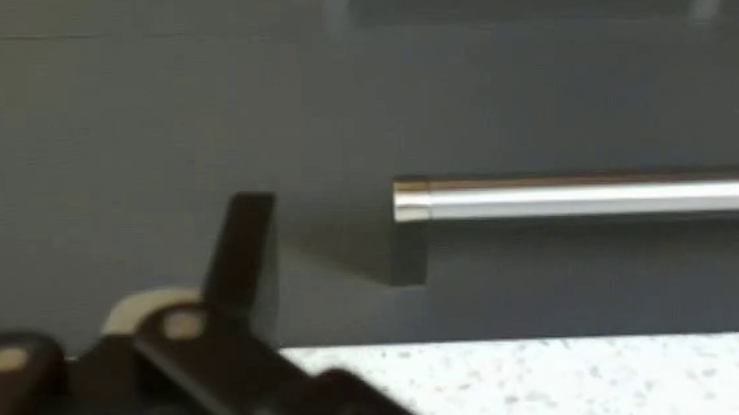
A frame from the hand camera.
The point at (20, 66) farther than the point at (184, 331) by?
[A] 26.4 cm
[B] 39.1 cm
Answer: [A] 26.4 cm
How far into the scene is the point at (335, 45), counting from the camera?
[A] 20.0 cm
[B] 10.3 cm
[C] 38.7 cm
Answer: [C] 38.7 cm
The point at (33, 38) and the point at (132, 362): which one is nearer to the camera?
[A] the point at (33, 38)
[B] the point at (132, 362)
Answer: [B] the point at (132, 362)
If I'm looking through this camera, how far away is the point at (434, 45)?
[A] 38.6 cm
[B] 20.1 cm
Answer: [A] 38.6 cm
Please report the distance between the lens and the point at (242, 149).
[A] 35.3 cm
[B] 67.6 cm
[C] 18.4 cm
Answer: [A] 35.3 cm
